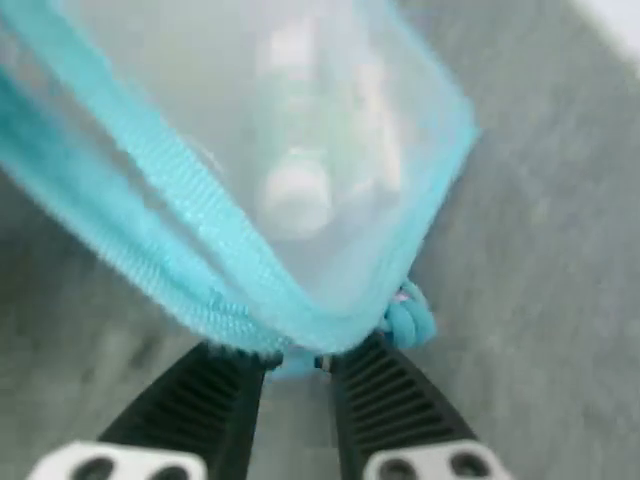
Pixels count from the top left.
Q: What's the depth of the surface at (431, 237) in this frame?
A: 237 mm
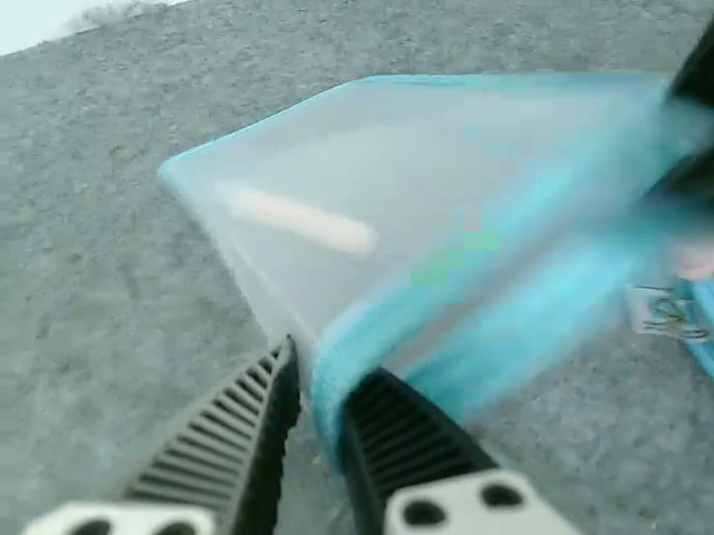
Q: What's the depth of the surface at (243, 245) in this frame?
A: 215 mm
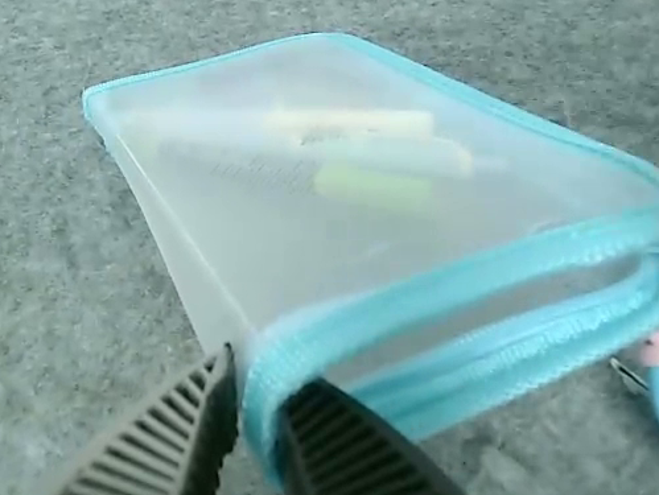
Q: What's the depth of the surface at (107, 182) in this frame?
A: 227 mm
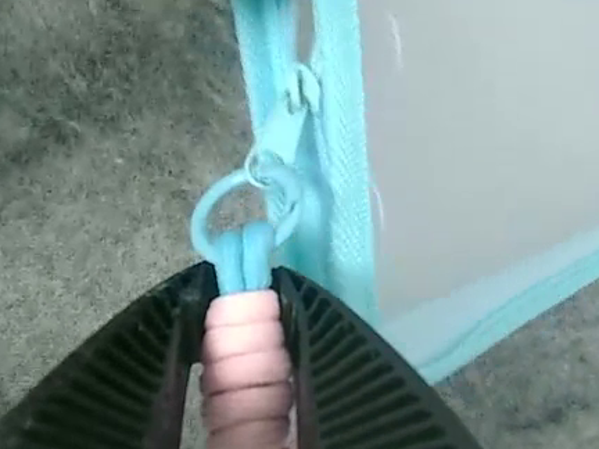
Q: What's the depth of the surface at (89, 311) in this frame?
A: 243 mm
